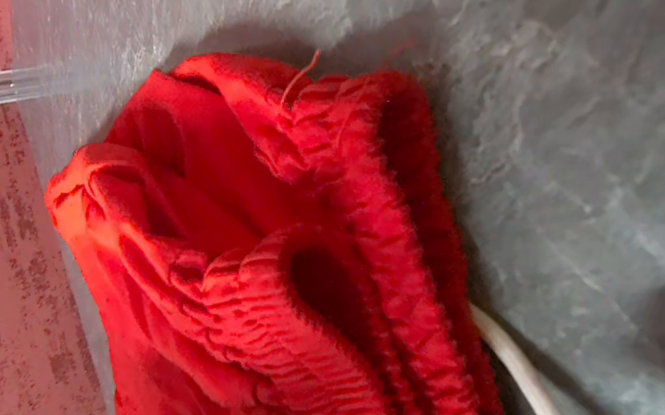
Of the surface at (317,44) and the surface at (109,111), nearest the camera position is the surface at (317,44).
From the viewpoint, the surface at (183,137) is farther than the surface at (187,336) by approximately three centimetres.
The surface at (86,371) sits eighty-two centimetres from the camera.
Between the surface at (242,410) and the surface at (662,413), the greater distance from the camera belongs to the surface at (242,410).
